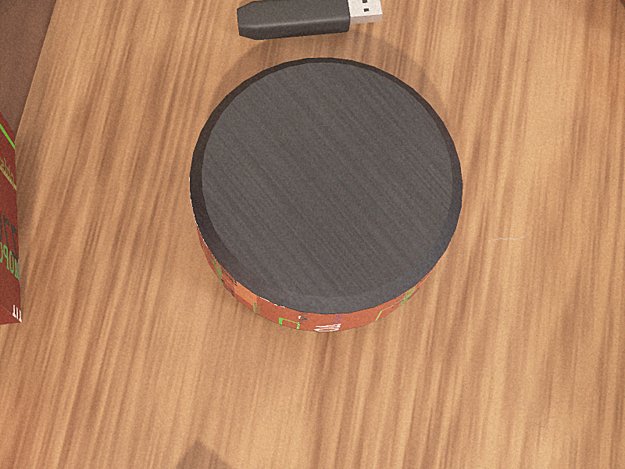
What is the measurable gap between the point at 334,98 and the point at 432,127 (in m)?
0.032

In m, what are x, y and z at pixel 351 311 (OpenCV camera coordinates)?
(0.012, 0.023, 0.267)

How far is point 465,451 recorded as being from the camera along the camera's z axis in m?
0.287

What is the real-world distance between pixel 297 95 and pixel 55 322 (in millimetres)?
107

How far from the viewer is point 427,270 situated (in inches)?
10.70

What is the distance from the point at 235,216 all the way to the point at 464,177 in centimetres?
9.0

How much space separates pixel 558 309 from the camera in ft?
0.995

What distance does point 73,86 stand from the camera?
319 millimetres

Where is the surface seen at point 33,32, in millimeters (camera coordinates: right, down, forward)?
(-101, -73, 326)

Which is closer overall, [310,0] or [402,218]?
[402,218]

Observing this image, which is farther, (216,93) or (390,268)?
(216,93)

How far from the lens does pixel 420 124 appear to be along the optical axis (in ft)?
0.927

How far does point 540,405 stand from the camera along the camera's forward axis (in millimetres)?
293

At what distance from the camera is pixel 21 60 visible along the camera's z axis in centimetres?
32.2

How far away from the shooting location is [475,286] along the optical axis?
0.304 metres

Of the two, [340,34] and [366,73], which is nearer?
[366,73]

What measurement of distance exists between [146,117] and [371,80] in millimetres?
83
